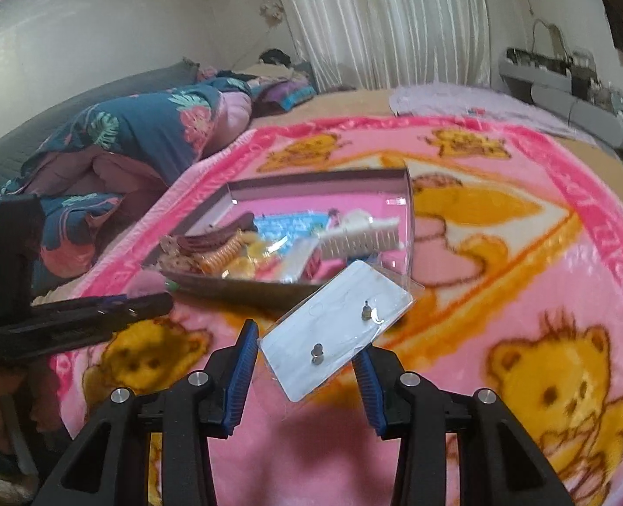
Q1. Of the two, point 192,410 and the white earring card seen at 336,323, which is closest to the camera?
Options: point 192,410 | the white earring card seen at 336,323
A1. point 192,410

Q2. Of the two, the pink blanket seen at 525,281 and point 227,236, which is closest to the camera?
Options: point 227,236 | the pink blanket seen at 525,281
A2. the pink blanket seen at 525,281

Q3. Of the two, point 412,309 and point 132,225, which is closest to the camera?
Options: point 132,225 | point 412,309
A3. point 412,309

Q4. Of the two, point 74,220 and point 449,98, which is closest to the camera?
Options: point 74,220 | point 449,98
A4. point 74,220

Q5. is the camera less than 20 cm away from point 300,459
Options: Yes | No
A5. Yes

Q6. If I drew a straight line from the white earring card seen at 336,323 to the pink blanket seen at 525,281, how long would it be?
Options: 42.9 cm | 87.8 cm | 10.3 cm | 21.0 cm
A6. 21.0 cm

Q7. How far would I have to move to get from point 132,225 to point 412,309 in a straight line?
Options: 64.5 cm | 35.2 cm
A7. 64.5 cm

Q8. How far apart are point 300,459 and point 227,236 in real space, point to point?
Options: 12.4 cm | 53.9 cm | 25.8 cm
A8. 25.8 cm

